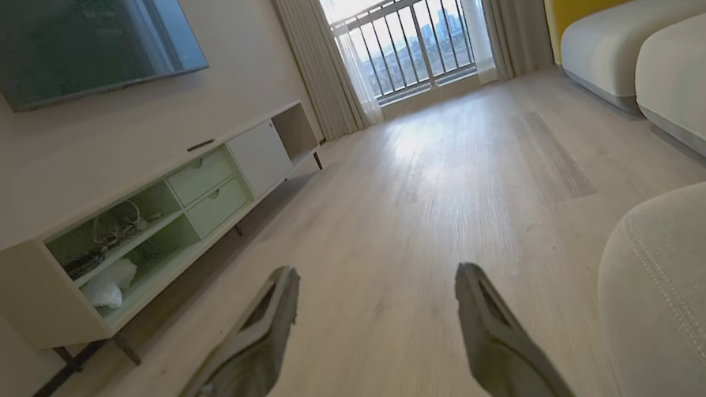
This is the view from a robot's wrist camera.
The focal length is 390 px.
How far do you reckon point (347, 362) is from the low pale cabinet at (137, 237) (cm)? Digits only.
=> 93.0
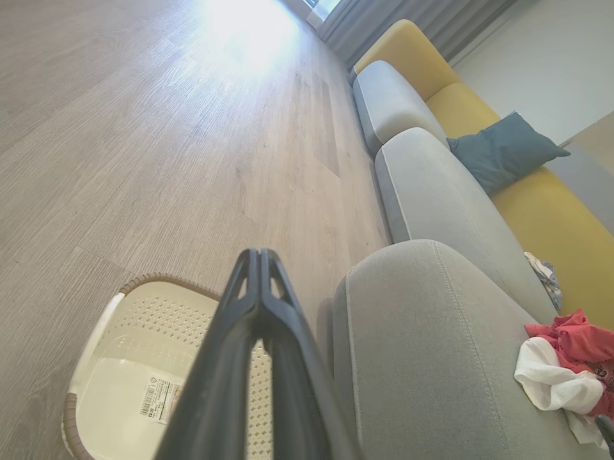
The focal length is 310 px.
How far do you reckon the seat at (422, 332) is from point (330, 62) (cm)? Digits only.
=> 282.7
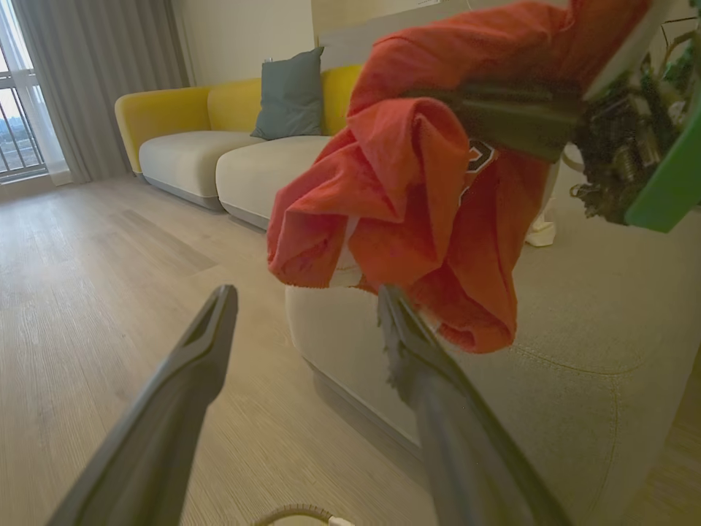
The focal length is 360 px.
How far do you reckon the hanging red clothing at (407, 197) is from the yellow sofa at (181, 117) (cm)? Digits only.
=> 295.9
